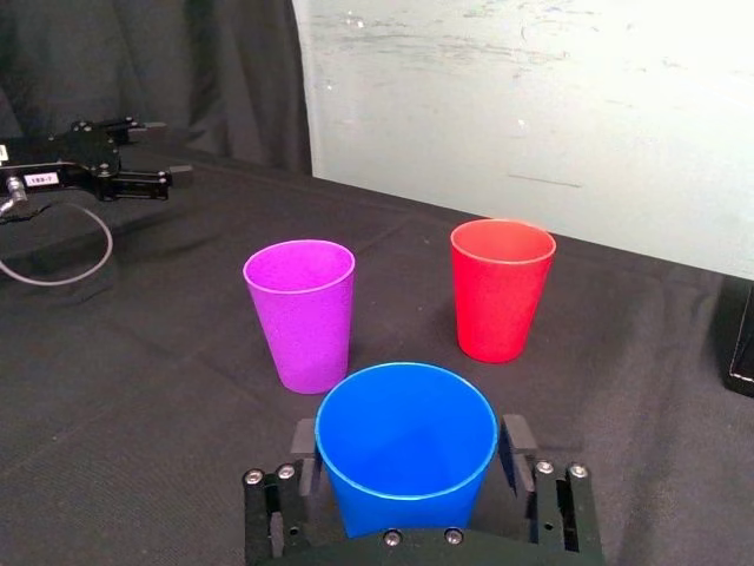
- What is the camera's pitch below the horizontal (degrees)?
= 31
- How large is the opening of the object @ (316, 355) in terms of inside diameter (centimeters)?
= 6
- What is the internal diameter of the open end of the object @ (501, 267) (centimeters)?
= 6
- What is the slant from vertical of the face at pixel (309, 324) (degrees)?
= 9
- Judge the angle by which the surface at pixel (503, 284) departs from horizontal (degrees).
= 83
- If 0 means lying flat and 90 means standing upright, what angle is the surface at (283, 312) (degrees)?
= 82
